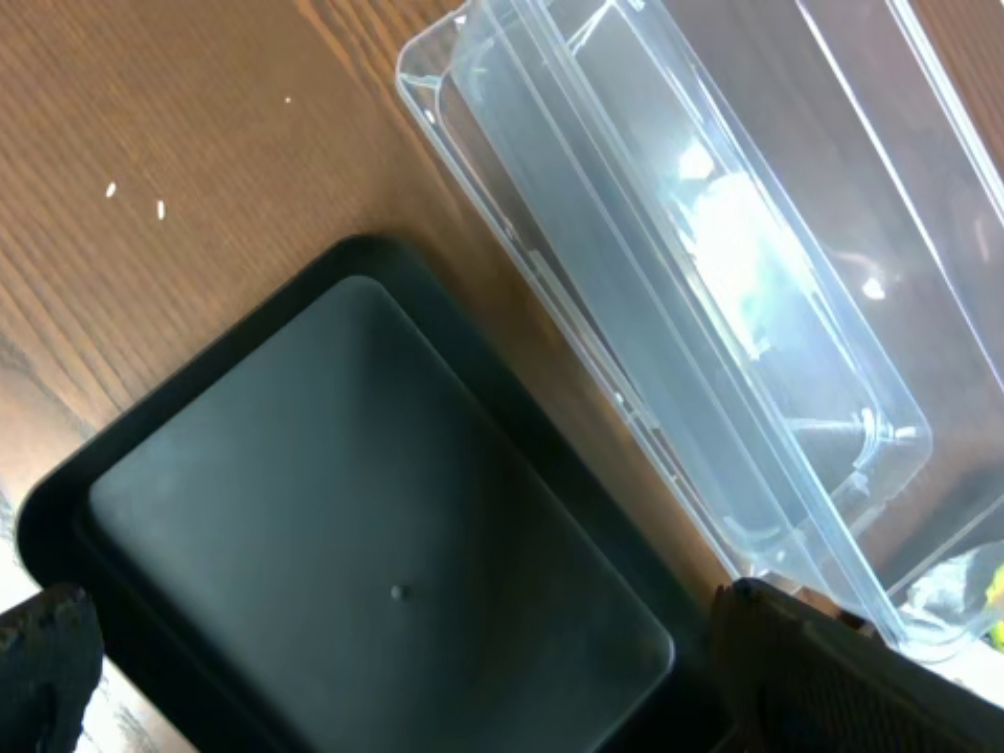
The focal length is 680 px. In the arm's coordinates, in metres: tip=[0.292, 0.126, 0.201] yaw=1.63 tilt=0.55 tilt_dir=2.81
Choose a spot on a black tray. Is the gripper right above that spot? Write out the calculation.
Black tray: pixel (362, 563)
Spot straight below the gripper: (291, 479)
Offset right in the image: about 0.032 m
Offset up in the image: about -0.038 m
Image right, in the arm's axes = (cos(yaw), sin(yaw)) = (cos(1.63), sin(1.63)) = (-0.059, 0.998)
Image up, in the arm's axes = (-sin(yaw), cos(yaw)) = (-0.998, -0.059)
Move = offset right * image right + offset up * image up = 0.032 * (-0.059, 0.998) + (-0.038) * (-0.998, -0.059) = (0.036, 0.034) m
Goal = tip + move = (0.292, 0.126) + (0.036, 0.034) = (0.328, 0.160) m
Distance to move = sqrt(0.036^2 + 0.034^2) = 0.050 m
Lined up (within 0.02 m)? 0.050 >= 0.02, so no
